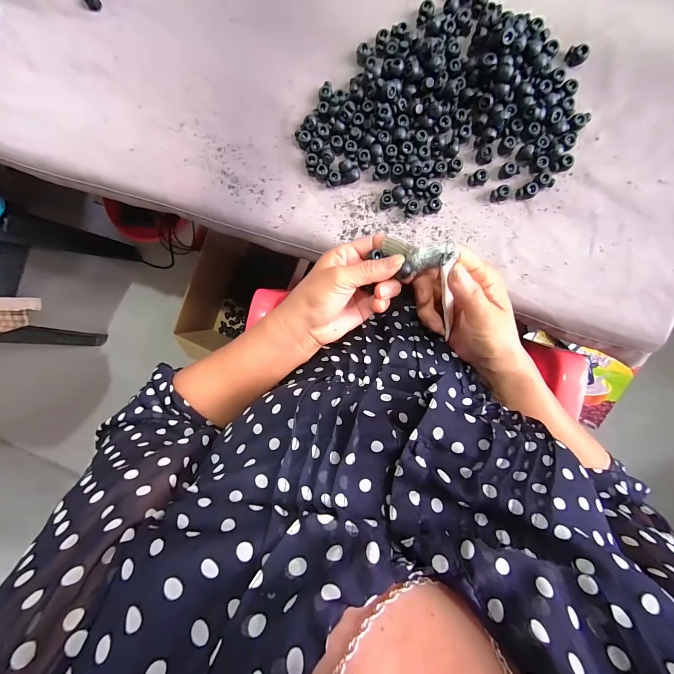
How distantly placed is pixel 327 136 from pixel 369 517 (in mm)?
367

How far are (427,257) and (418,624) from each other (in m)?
0.237

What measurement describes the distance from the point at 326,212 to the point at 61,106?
0.371m

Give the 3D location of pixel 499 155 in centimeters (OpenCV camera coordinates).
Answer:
(17.7, -19.7, 32.0)

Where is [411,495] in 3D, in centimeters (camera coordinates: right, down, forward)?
(4.7, 10.0, 18.5)

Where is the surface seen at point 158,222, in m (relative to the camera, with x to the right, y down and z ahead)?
(-0.442, -0.282, 0.725)

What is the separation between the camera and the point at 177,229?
2.409ft

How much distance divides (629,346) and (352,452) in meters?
0.367

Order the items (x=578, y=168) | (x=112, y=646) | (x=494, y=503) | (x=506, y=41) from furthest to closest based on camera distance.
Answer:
1. (x=578, y=168)
2. (x=506, y=41)
3. (x=494, y=503)
4. (x=112, y=646)

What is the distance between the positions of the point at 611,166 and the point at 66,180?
25.61 inches

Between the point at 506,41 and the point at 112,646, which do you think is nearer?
the point at 112,646

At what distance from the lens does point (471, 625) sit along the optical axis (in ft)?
0.468

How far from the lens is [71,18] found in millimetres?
356

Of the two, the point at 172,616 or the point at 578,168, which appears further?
the point at 578,168

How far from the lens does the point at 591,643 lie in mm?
138

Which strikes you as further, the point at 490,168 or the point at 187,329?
the point at 187,329

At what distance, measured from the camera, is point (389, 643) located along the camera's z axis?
0.442 ft

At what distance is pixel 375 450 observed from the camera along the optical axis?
19.0cm

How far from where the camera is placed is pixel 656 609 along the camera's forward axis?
0.485 feet

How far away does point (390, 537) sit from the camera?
0.168m

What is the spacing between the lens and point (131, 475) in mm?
199

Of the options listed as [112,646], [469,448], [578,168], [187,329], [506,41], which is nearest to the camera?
[112,646]

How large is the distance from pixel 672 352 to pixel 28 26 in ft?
5.771
